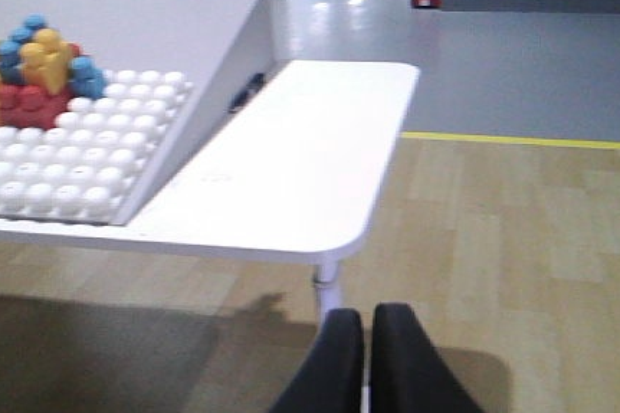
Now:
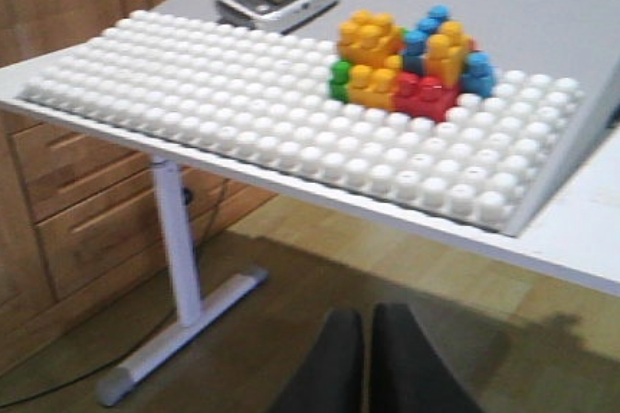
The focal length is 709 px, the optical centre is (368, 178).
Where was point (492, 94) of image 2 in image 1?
[103, 95]
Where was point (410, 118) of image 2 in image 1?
[18, 130]
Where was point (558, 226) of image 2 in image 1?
[169, 208]
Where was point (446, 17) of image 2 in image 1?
[42, 26]
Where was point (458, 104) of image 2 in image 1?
[68, 109]
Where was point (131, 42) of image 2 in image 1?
out of view
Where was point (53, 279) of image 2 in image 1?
out of view
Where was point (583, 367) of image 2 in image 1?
[288, 338]
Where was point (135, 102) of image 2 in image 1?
out of view
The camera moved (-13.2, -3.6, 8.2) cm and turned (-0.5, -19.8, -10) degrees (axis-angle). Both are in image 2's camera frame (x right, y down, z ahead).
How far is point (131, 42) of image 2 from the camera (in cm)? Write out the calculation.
Match in image 1: out of view, so can't triangulate
Depth ≈ 107.3 cm
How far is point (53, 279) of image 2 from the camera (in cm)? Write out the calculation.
Match in image 1: out of view, so can't triangulate
Depth ≈ 151.9 cm
